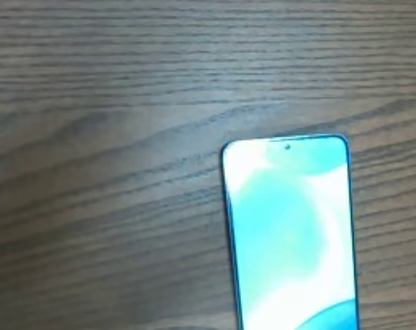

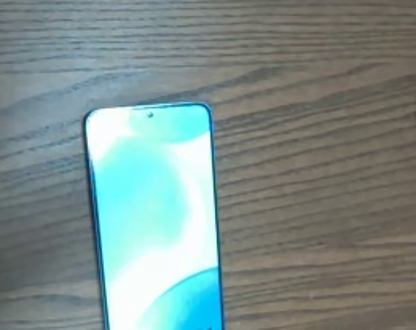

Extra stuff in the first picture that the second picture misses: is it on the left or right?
Left.
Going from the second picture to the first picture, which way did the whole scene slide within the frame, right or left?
Right.
